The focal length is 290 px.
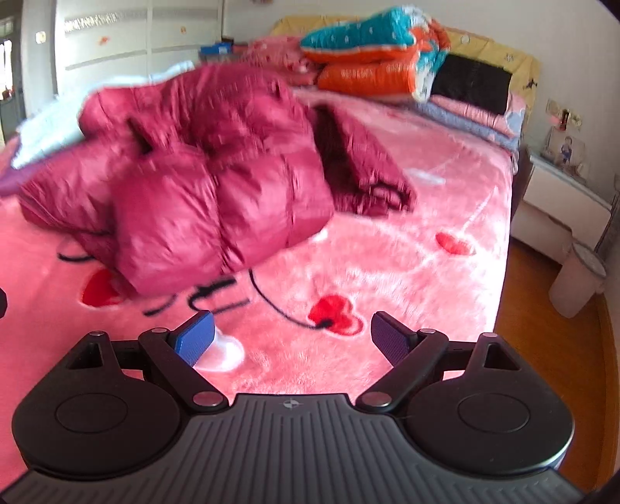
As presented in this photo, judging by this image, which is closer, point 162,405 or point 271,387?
point 162,405

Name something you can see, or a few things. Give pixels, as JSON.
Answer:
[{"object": "blanket", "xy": [387, 248]}, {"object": "jacket", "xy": [201, 186]}, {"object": "nightstand", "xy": [562, 194]}]

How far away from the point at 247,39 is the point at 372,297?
99.57 inches

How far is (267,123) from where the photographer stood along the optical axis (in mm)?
298

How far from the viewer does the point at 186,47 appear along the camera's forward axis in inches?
70.79

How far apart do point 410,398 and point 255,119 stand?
310 millimetres

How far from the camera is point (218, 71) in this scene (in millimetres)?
336

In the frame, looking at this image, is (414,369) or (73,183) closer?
(414,369)

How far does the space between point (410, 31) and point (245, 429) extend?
1399mm

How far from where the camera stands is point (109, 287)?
0.260 m

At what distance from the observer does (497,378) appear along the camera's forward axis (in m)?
0.057

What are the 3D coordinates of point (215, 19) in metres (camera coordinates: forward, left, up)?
(1.824, 0.765, 2.080)

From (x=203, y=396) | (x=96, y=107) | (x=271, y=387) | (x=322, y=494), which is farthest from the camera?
(x=96, y=107)

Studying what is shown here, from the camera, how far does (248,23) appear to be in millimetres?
1817

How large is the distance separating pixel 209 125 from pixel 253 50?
5.291ft

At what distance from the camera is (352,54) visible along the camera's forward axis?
3.445 ft

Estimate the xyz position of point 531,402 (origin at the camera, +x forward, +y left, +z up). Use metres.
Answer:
(0.046, -0.054, -0.034)

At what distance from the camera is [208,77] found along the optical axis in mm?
333
